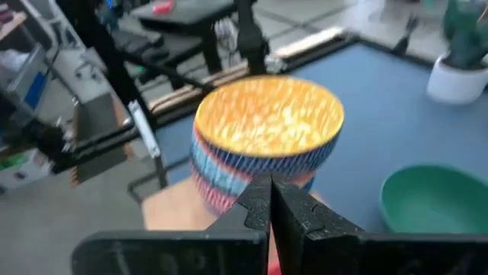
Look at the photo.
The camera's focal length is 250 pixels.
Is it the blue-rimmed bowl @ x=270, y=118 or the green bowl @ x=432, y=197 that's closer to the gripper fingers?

blue-rimmed bowl

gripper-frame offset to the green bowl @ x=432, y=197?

11.0 inches right, 6.4 inches down and 9.0 inches forward

